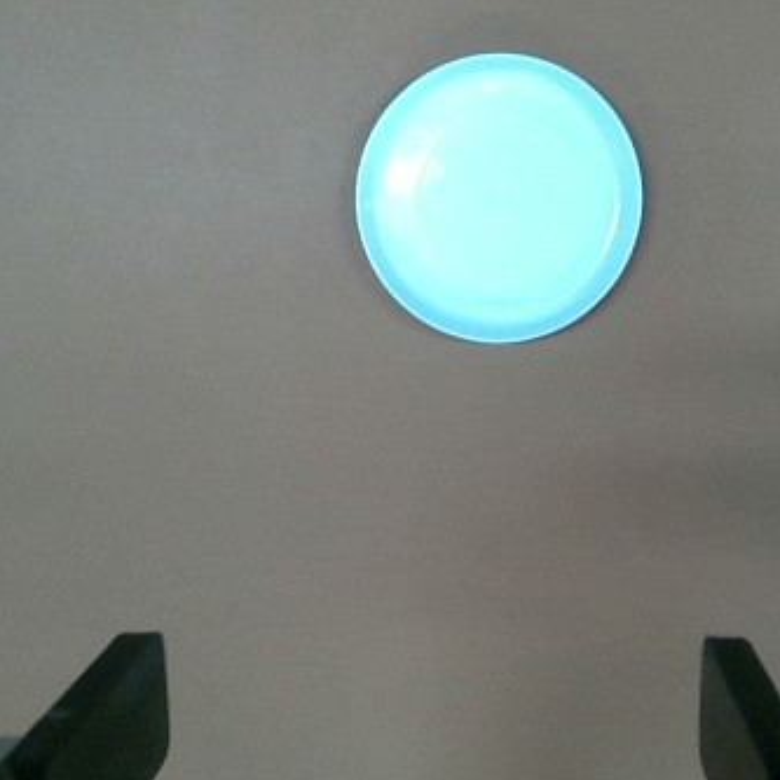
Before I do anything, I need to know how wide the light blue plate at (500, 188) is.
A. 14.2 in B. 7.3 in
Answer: B.
